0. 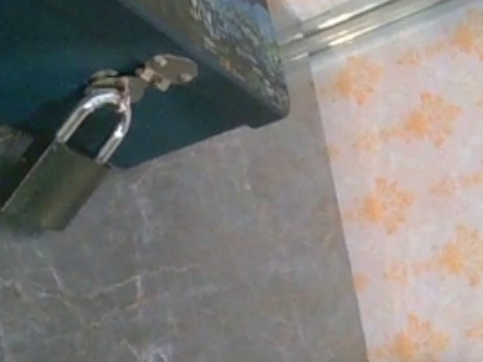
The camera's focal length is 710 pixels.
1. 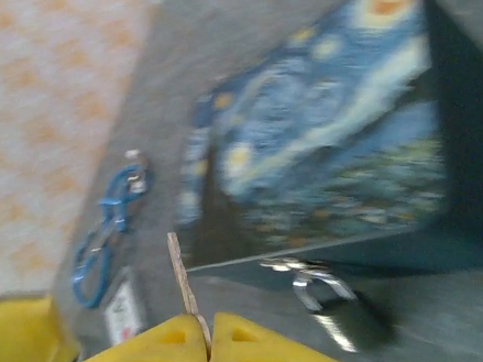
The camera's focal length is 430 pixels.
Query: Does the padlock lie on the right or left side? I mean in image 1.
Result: right
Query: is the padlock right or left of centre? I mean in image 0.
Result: left
